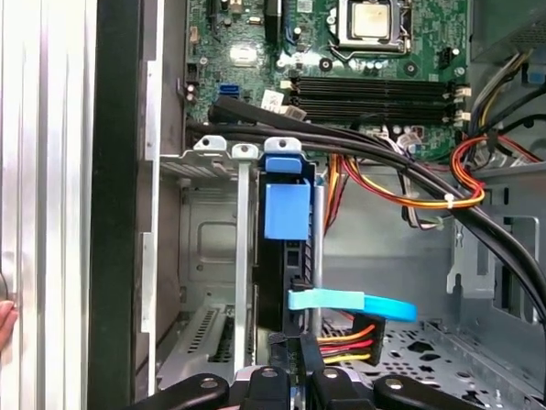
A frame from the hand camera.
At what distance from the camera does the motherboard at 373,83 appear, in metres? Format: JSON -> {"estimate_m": 0.310}
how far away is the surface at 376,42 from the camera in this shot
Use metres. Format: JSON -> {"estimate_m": 0.311}
